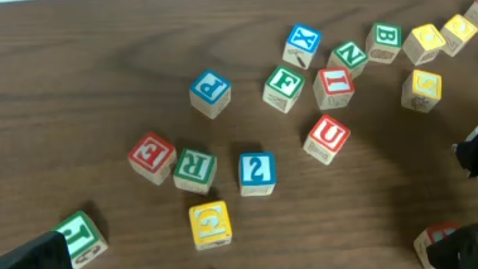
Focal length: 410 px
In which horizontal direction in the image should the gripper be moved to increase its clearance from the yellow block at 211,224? right
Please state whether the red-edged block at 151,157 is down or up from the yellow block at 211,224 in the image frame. up
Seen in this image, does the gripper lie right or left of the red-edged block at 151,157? right
